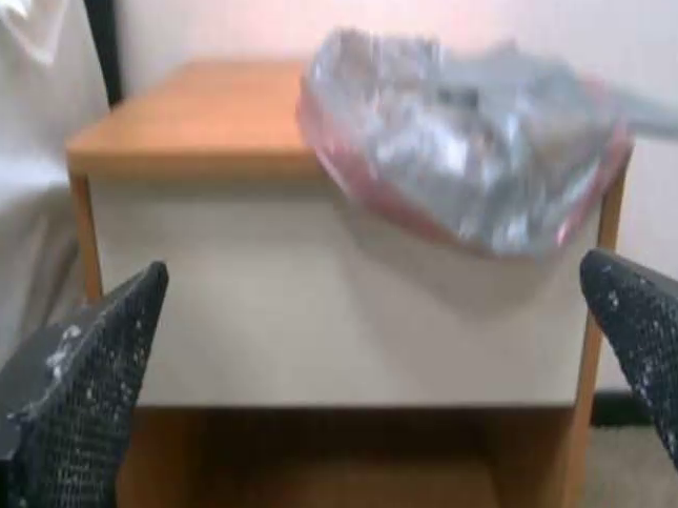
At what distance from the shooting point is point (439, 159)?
1.052 feet

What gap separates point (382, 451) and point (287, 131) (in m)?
0.422

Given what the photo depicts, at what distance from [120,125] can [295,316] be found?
183 mm

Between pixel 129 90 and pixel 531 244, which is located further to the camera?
pixel 129 90

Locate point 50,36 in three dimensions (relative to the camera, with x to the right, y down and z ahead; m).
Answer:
(-0.253, -0.143, 0.440)

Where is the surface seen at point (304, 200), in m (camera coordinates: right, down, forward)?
(-0.025, -0.029, 0.375)

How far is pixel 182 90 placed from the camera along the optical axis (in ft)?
1.674

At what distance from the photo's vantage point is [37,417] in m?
0.076

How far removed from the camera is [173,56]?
2.172 feet

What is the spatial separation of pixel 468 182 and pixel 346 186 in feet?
0.249

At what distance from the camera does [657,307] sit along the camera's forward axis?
9.8 centimetres

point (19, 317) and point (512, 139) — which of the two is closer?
point (512, 139)

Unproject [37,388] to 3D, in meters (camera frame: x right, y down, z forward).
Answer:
(-0.048, 0.016, 0.082)

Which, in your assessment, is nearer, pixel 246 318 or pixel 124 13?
pixel 246 318

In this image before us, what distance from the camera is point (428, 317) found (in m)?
0.405

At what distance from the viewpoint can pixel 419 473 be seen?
66.9cm

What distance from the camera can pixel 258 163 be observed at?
0.351 metres

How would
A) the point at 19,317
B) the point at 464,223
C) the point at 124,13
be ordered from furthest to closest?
the point at 124,13 → the point at 19,317 → the point at 464,223

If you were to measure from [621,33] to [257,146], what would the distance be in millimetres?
539

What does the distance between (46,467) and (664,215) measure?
831 millimetres

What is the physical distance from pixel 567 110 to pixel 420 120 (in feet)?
0.328

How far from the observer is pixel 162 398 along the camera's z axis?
0.423 m

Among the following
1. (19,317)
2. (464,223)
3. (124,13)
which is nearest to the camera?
(464,223)
